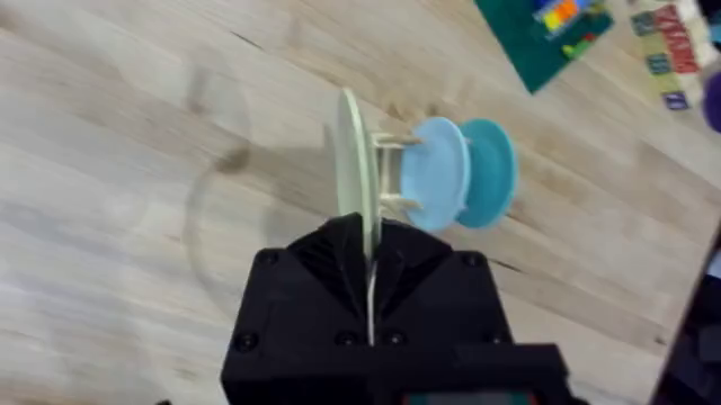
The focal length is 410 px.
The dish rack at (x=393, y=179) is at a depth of 46 cm.
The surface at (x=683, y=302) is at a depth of 63 cm.
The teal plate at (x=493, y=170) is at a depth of 40 cm.
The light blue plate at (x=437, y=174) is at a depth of 40 cm.
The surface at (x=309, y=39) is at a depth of 43 cm.
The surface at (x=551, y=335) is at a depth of 56 cm.
